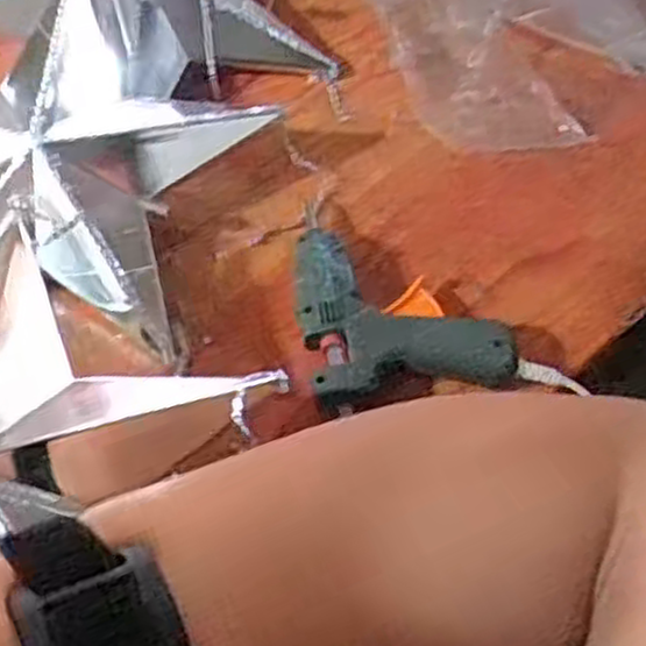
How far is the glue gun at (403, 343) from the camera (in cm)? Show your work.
Opposite edges: (300, 331), (511, 331)
Actual span ≈ 12.1 cm
Apparent span = 511 - 300 = 211 px
Focal length ≈ 880 px
Depth = focal length · actual span / apparent span = 880 · 12.1 / 211 = 50.5 cm
